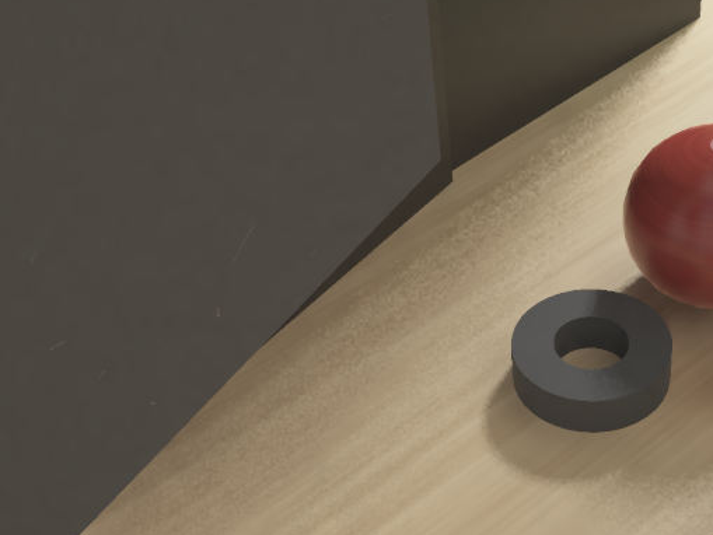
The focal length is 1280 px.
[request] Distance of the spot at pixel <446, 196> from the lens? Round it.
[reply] 65cm
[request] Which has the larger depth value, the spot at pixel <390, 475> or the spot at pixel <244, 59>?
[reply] the spot at pixel <390, 475>
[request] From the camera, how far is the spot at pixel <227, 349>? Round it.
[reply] 37cm
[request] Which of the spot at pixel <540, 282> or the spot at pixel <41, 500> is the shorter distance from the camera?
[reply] the spot at pixel <41, 500>
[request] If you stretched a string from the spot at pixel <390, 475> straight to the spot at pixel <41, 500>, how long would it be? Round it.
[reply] 22cm
